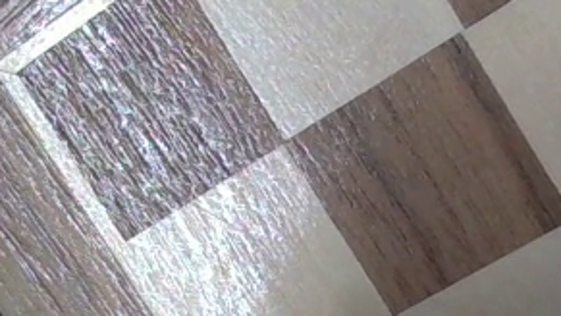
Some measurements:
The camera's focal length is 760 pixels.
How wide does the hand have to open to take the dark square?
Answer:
29 mm
